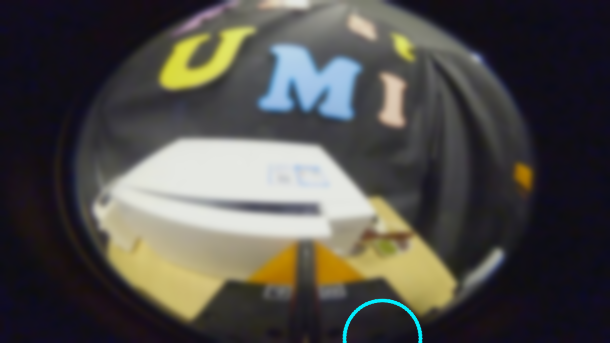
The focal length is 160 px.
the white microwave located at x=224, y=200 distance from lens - 15.5 cm.
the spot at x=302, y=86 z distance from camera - 44.4 cm.
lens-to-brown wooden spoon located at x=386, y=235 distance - 28.6 cm.
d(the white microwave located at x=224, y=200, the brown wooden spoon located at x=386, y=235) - 32.9 cm.
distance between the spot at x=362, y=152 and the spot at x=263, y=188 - 53.6 cm.
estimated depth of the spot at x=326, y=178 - 24.1 cm.
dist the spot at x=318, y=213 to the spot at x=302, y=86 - 47.7 cm.
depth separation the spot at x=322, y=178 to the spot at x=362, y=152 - 37.5 cm.
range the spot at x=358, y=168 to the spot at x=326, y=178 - 44.4 cm.
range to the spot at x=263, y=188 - 18.8 cm.
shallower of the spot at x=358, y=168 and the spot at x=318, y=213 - The spot at x=318, y=213.
